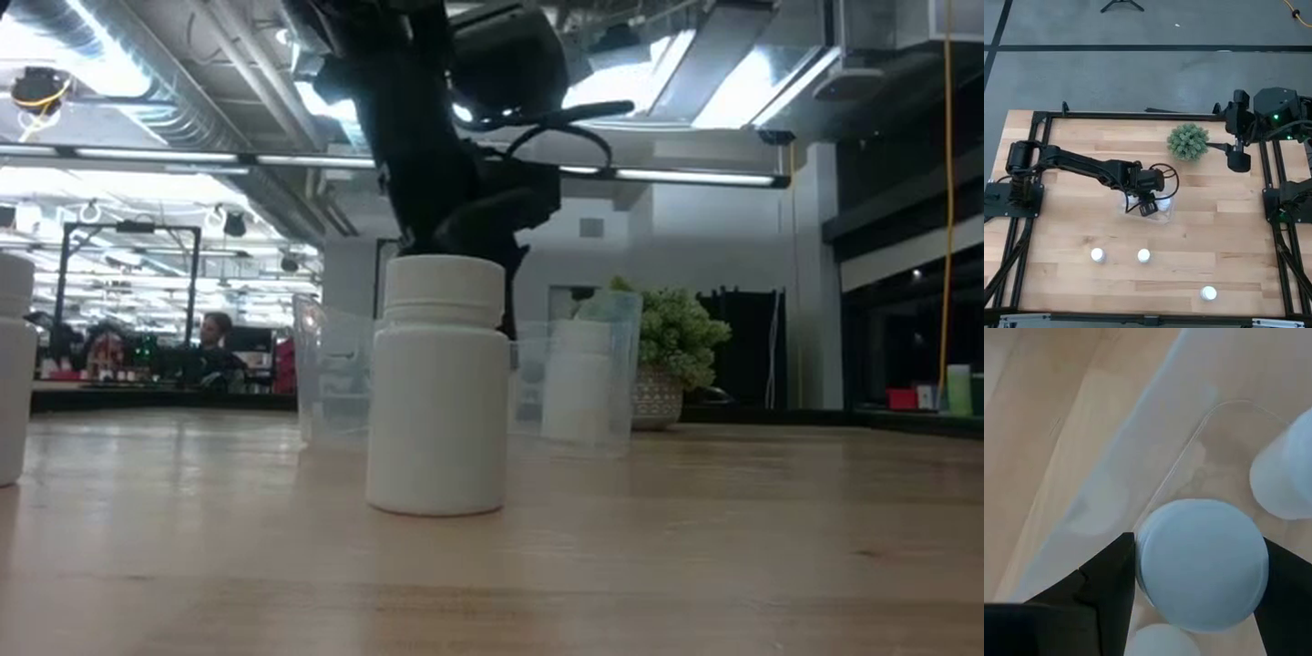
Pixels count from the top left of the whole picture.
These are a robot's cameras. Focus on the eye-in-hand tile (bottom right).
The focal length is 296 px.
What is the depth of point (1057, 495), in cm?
16.3
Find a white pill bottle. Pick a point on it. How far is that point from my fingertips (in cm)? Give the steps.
Where the fingertips would meet: pixel (1180, 546), depth ≈ 11.0 cm
White pill bottle: pixel (1201, 567), depth ≈ 8.2 cm
Forward = object depth - fingertip depth = 8.2 - 11.0 = -2.8 cm
Right of the fingertips ≈ 0.3 cm
Down from the fingertips ≈ 0.1 cm
Straight-line distance = √(forward² + right² + down²) = √((-2.8)² + 0.3² + 0.1²) = 2.8 cm
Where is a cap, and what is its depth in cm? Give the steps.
Location: (1143, 567)
Edges: (1202, 499), (1202, 632)
Size in pixels = 632 - 499 = 133 px
True size ≈ 3.6 cm
Depth = focal length × true size / size in pixels = 296 × 3.6 / 133 = 8.0 cm
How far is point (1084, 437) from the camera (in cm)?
16.5
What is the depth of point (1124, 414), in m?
0.165
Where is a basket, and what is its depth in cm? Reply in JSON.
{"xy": [1224, 446], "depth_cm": 15.8}
